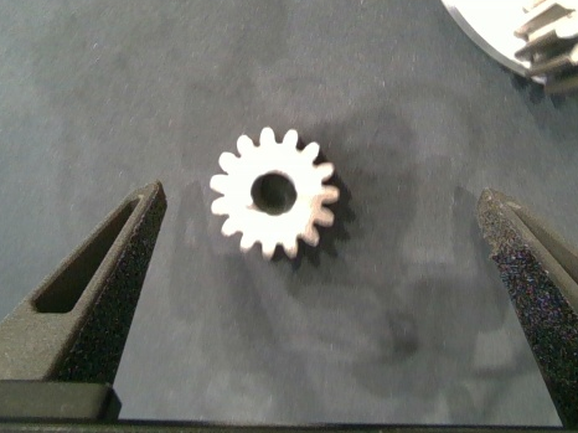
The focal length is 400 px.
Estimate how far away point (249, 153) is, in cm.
13.0
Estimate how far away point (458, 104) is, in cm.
14.8
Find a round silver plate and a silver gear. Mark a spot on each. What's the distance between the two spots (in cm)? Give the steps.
Round silver plate: at (484, 9), depth ≈ 13.5 cm
Silver gear: at (272, 159), depth ≈ 13.0 cm
Offset across the image ≈ 8.8 cm
Depth offset = 13.5 − 13.0 = 0.5 cm
Distance = √(offset across the image² + depth offset²) = √(8.8² + 0.5²) = 8.8 cm
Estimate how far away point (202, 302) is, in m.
0.163
